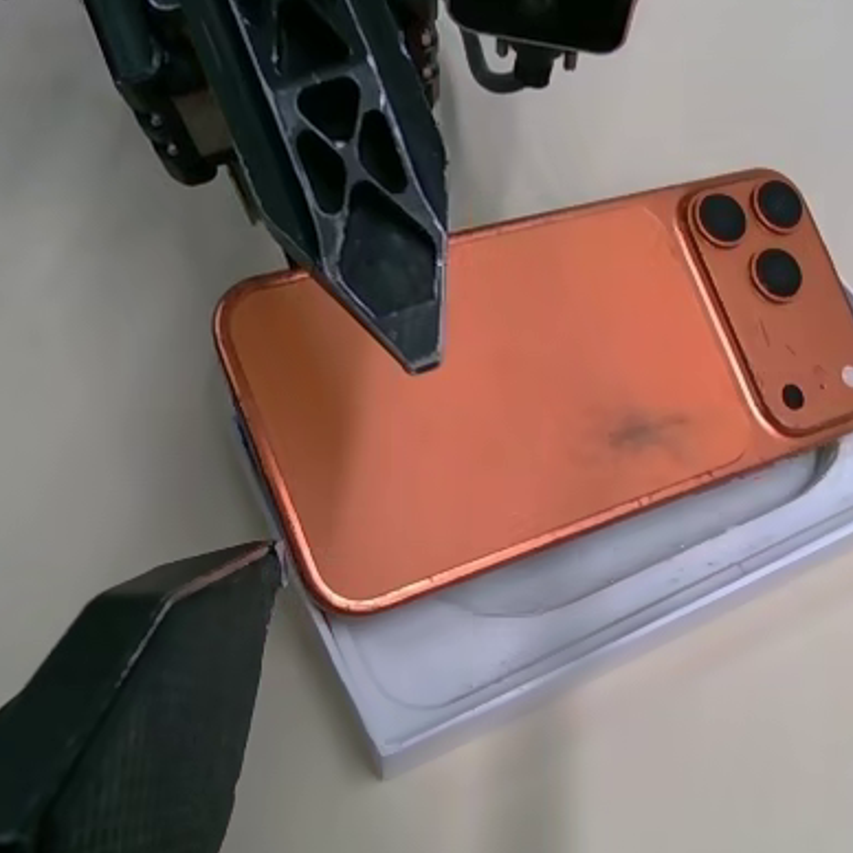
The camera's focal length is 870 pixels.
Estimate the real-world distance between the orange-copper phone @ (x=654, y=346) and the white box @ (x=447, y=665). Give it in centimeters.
Approx. 8.6cm.
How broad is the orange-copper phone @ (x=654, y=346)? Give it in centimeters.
Approx. 7.1cm.
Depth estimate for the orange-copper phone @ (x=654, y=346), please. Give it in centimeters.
Approx. 20.0cm.
